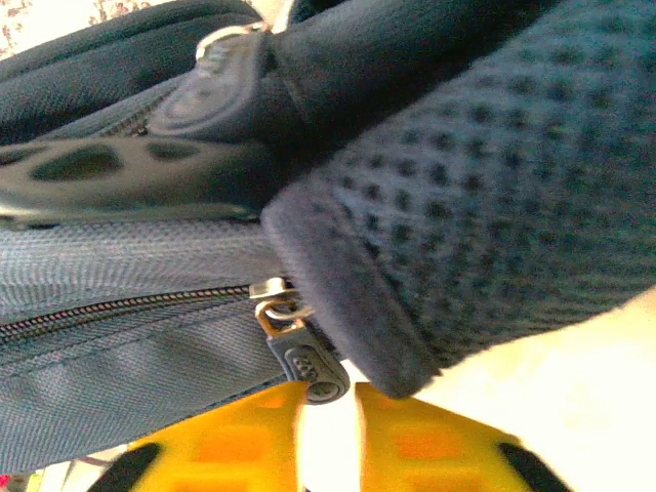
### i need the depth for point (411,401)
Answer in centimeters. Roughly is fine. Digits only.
8

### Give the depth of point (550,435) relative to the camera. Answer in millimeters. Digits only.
162

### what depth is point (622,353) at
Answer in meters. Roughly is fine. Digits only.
0.15

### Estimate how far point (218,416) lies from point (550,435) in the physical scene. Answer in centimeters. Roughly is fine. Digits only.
15

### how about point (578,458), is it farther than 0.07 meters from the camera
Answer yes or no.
Yes

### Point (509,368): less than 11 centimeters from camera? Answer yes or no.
No

